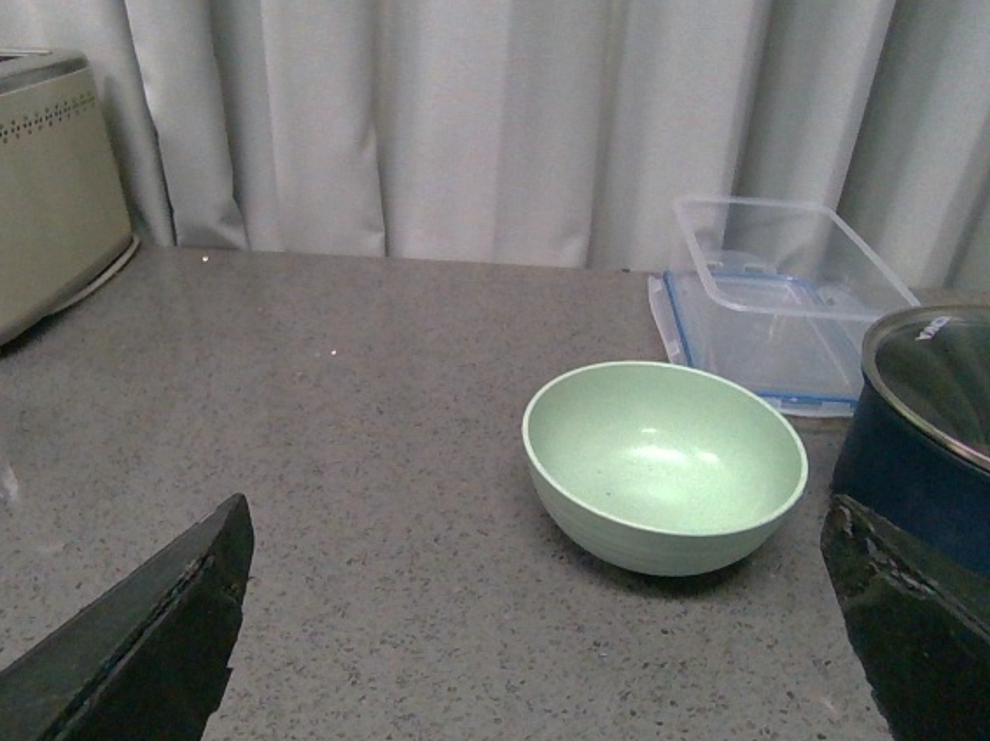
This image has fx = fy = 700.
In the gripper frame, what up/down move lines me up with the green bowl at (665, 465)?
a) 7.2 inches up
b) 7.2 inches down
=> b
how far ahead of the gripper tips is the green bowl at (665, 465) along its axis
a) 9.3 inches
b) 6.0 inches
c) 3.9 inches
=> a
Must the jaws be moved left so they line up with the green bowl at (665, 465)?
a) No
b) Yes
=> a
